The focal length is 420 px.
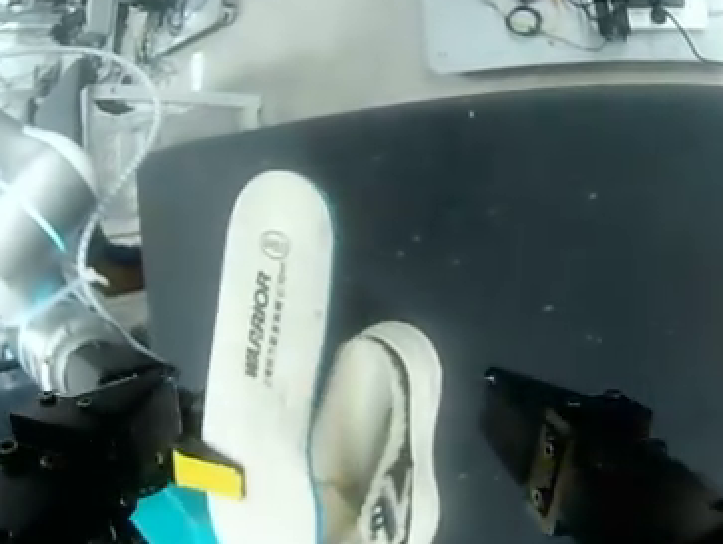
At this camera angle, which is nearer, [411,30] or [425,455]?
[425,455]

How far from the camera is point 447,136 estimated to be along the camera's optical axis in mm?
282

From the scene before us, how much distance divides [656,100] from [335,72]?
3.926ft

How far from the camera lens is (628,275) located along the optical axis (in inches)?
8.70

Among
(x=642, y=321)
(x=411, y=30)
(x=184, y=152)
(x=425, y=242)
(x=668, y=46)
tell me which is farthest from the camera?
(x=411, y=30)

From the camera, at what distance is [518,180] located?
0.26 metres

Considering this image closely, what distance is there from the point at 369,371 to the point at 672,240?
0.741 ft

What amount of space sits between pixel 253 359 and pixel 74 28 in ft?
10.97

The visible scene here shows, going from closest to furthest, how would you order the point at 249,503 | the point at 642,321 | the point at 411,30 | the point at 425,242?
1. the point at 249,503
2. the point at 642,321
3. the point at 425,242
4. the point at 411,30

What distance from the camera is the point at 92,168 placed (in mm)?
320

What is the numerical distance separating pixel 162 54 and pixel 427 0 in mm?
1630

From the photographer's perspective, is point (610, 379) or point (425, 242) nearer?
point (610, 379)

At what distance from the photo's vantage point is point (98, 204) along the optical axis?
1.110 feet

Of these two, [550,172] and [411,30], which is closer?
[550,172]

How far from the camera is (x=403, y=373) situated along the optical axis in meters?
0.29

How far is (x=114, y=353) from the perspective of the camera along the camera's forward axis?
0.880 ft

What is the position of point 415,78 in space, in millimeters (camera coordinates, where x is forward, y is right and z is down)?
(1057, 154, -521)

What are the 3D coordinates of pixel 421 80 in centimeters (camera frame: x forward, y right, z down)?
(104.9, 16.9, -51.1)

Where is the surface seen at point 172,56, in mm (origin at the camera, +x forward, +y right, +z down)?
(1875, -1005, -1141)

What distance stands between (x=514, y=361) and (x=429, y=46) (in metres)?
0.91

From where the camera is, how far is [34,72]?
117.88 inches

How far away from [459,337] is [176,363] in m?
0.52

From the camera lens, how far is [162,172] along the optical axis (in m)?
0.57
